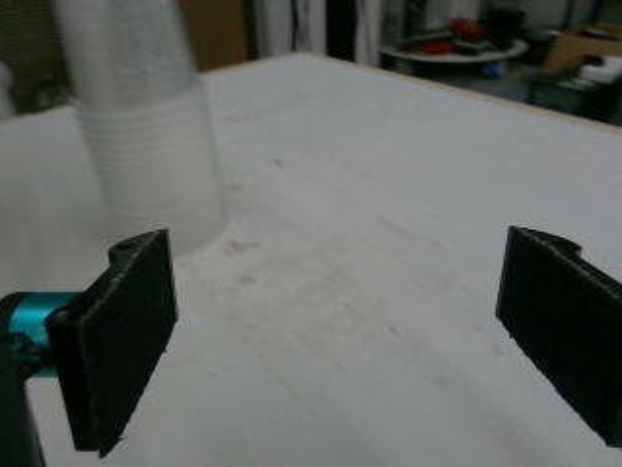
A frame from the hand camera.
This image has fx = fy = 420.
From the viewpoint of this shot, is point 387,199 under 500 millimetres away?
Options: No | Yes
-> Yes
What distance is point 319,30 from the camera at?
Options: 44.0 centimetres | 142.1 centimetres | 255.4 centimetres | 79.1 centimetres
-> 142.1 centimetres
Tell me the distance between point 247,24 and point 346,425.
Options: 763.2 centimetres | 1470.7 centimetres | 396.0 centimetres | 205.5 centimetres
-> 205.5 centimetres
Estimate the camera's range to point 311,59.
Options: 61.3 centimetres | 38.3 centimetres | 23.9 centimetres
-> 61.3 centimetres
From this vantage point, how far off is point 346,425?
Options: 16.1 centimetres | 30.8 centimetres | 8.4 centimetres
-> 16.1 centimetres
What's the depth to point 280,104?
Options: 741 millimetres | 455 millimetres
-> 455 millimetres
